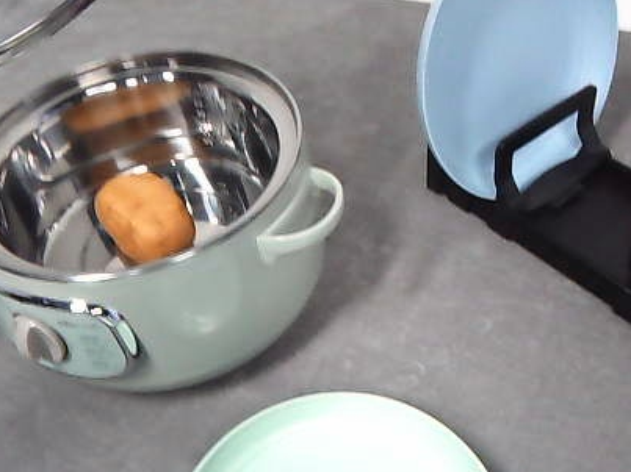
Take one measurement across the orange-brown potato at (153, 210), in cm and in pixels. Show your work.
Real size ≈ 5.7 cm
Opposite edges: (112, 238), (176, 195)
Size in the image = √((176 − 112)² + (238 − 195)²) = 77 px
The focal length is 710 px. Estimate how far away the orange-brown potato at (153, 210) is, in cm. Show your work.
Distance = focal length × real size ÷ size in the image = 710 × 5.7 ÷ 77 = 52.6 cm
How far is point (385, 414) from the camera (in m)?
0.46
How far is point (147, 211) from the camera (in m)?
0.50
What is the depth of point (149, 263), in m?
0.41
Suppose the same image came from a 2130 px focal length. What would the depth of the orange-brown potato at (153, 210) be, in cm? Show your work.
Distance = focal length × real size ÷ size in the image = 2130 × 5.7 ÷ 77 = 157.7 cm
